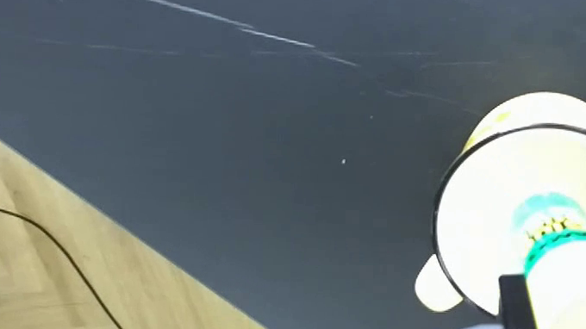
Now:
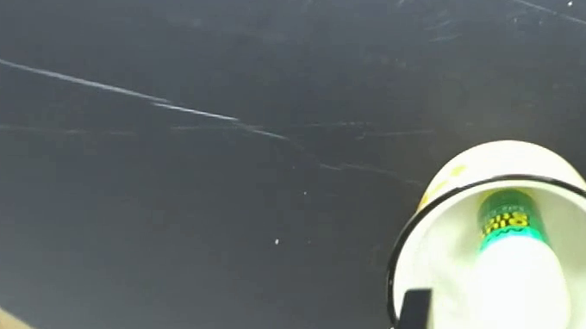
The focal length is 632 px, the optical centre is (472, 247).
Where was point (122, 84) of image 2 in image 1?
[212, 10]
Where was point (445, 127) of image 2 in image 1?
[502, 59]
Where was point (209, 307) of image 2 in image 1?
[281, 218]
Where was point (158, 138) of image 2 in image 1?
[242, 61]
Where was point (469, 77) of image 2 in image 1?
[527, 12]
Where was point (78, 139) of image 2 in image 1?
[172, 60]
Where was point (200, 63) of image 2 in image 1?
out of view
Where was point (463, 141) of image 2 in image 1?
[518, 73]
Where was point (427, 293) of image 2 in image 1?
moved
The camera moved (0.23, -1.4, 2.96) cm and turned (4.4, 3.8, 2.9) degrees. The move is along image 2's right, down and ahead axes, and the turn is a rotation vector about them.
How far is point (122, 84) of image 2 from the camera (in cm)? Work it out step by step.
Match in image 1: (212, 10)
Lens distortion: small
Without the rotation = (212, 10) rotated by (-4.4, -3.8, -2.9) degrees = (158, 72)
Shift in x = 158 − 122 = 36 px
Pixels from centre = 158 − 472 = -314 px
Depth = (focal length × move right − pixels from centre × move ahead) / shift = (632 × 0.23 − (-314) × 2.96) / 36 = (145.36 − (-929.44)) / 36 = 1074.8 / 36 = 29.9 cm
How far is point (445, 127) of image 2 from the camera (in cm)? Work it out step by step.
Match in image 1: (502, 59)
Lens distortion: small
Without the rotation = (502, 59) rotated by (-4.4, -3.8, -2.9) degrees = (452, 111)
Shift in y = 111 − 127 = -16 px
Pixels from centre = 111 − 247 = -136 px
Depth = (focal length × move down − pixels from centre × move ahead) / shift = (632 × (-1.4) − (-136) × 2.96) / (-16) = (-884.8 − (-402.56)) / (-16) = -482.24 / (-16) = 30.1 cm
